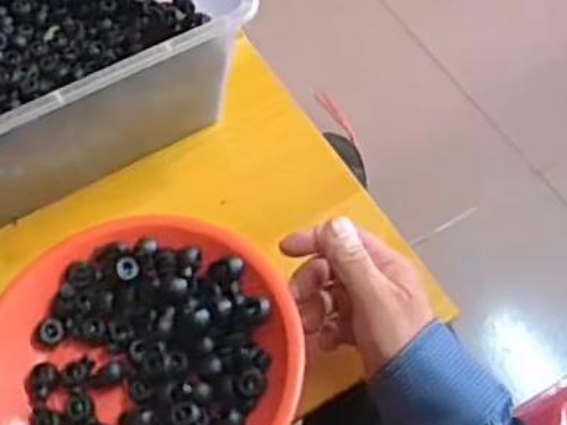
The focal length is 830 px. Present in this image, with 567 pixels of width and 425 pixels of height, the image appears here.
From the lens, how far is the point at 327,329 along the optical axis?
1.807ft

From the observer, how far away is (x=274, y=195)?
632 mm

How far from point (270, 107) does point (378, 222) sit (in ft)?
0.425

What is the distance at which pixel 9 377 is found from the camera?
0.493m

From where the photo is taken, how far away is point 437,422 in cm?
48.4

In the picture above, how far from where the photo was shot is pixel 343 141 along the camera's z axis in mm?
1182

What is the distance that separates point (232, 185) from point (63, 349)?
194 millimetres

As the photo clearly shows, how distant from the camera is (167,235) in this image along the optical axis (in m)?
0.528

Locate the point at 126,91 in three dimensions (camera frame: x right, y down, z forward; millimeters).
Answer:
(-112, -86, 580)

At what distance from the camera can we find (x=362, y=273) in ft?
1.640

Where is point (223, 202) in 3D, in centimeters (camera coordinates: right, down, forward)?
(-4.7, -0.8, 63.3)

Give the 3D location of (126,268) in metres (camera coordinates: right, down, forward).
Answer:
(-0.097, 0.035, 0.509)

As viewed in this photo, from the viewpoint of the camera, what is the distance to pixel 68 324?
1.681 feet

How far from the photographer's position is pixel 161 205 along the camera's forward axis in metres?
0.636
